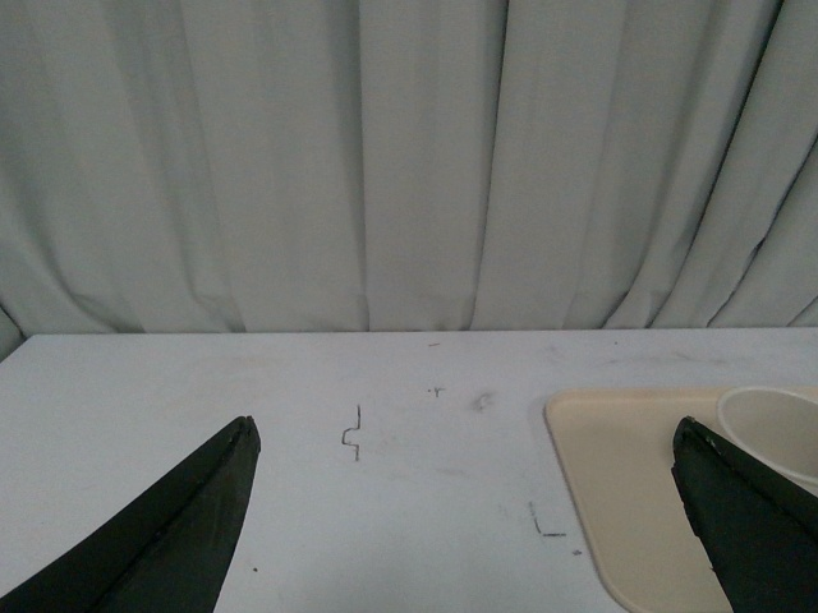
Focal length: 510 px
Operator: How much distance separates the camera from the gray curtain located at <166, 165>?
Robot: About 472 mm from the camera.
